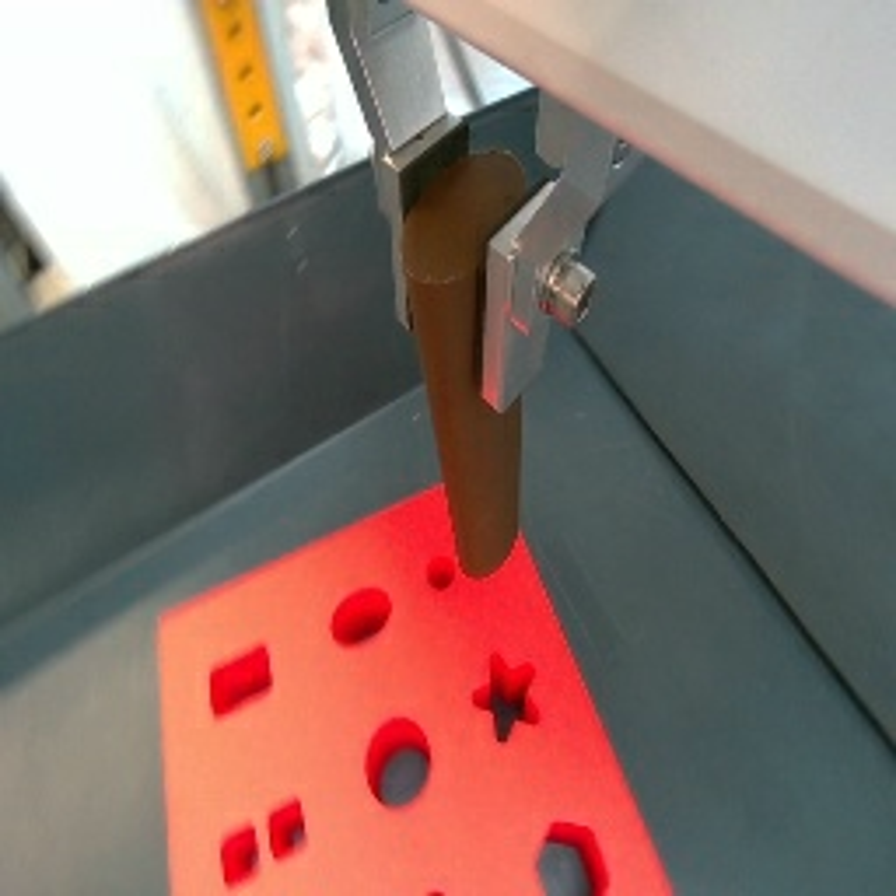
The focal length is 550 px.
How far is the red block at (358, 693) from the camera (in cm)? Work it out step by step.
Real size ≈ 24.4 cm
Opposite edges: (162, 693), (586, 693)
Size in pixels = 586 − 162 = 424 px
Distance from the camera = focal length × real size ÷ size in pixels = 550 × 24.4 ÷ 424 = 31.7 cm
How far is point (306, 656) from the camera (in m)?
0.323
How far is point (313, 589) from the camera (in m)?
0.342
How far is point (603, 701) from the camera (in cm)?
34.9
